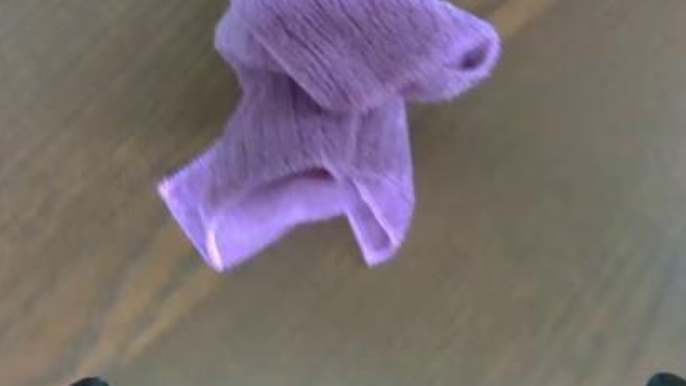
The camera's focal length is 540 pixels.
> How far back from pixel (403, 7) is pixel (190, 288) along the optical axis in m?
0.065 meters.
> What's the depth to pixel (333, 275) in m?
0.264 meters.
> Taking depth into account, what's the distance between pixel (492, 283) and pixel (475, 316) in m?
0.018 meters.
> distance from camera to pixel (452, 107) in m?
0.282 meters.
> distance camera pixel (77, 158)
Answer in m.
0.281 meters.
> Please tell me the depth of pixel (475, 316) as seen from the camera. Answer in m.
0.258 meters.
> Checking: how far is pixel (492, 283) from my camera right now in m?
0.261 meters.
